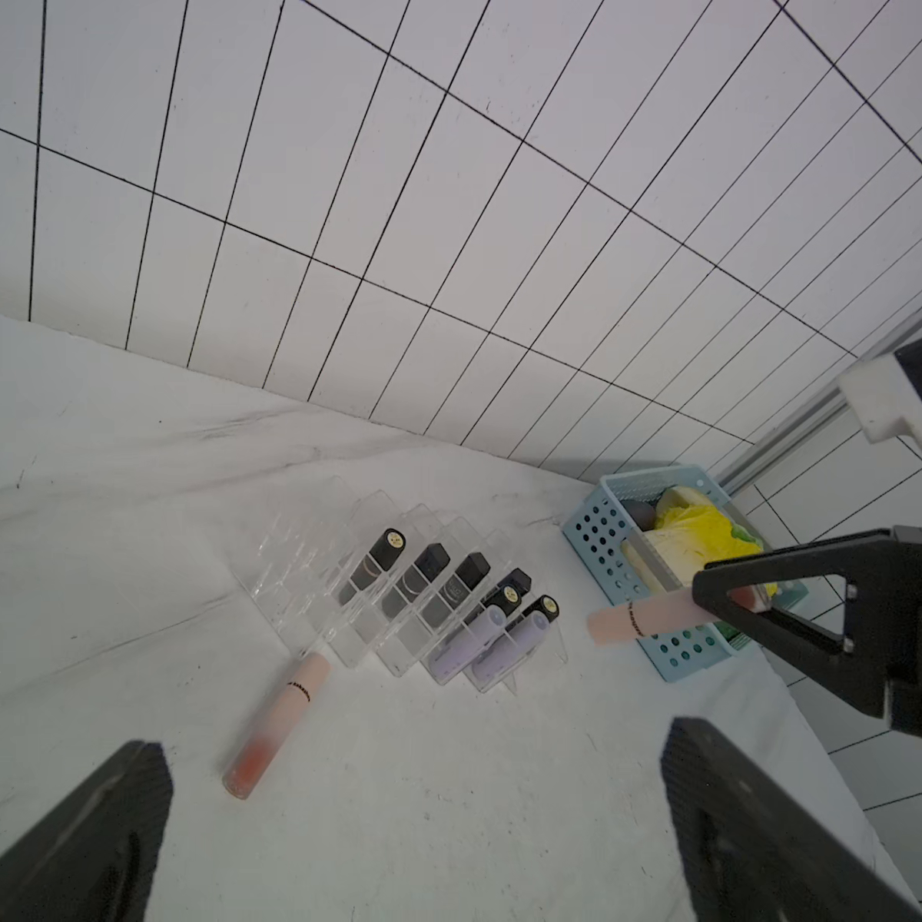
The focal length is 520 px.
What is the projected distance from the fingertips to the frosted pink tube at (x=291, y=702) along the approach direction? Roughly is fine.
17 centimetres
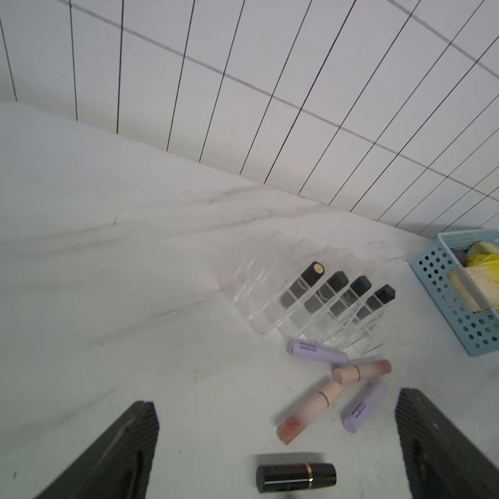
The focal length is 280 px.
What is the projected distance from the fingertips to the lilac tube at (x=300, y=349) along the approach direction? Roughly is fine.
19 centimetres
